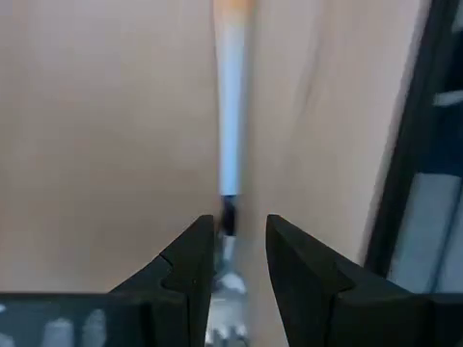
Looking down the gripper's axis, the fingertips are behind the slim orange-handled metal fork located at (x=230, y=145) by 1.5 cm.
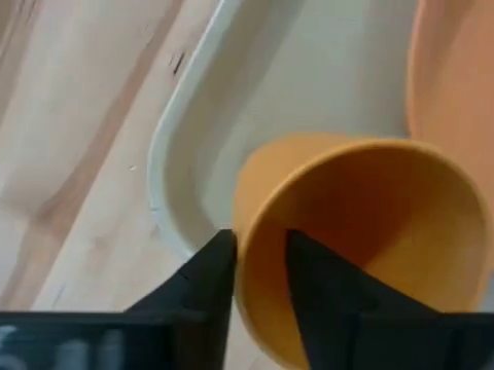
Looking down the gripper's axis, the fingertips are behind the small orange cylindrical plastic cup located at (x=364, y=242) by 2.9 cm.
